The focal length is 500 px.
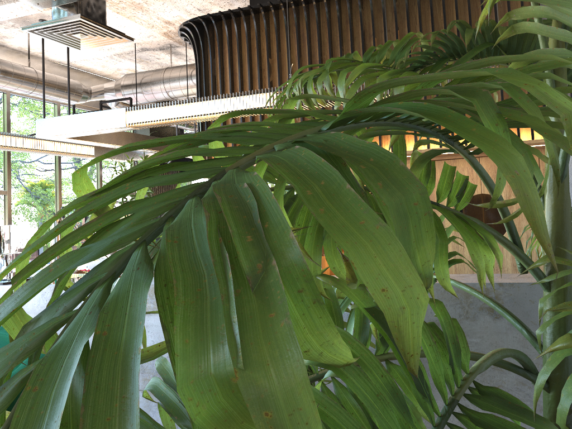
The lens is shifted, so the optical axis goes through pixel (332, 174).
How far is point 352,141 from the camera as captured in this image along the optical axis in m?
0.44

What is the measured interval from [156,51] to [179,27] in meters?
3.87

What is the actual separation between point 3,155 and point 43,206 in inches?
43.4

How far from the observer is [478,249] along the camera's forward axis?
3.57 ft

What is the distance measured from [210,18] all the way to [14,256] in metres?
2.64

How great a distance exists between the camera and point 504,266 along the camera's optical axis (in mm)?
4372

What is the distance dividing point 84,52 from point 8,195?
2612 mm

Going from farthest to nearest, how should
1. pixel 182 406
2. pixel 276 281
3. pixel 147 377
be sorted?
1. pixel 147 377
2. pixel 182 406
3. pixel 276 281

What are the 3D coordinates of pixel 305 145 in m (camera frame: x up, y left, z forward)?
(0.03, 0.03, 0.48)

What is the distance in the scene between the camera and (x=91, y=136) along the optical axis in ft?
14.4

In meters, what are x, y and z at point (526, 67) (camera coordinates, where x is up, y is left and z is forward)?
(0.18, -0.32, 0.83)

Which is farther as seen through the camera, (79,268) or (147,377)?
(79,268)

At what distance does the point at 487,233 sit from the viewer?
1.16 meters

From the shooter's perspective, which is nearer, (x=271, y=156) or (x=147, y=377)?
(x=271, y=156)

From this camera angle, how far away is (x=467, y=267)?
447 cm

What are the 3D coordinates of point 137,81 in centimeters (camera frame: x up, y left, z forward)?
(153, 320, 809)

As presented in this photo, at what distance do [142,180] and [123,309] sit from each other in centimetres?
21

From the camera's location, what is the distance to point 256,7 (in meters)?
4.57

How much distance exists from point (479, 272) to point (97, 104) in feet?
33.0

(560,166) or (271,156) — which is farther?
(560,166)

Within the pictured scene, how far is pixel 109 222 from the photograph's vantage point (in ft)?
1.47

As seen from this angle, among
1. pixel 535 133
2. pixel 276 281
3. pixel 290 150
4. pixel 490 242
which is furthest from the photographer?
pixel 535 133

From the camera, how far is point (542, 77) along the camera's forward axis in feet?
2.34
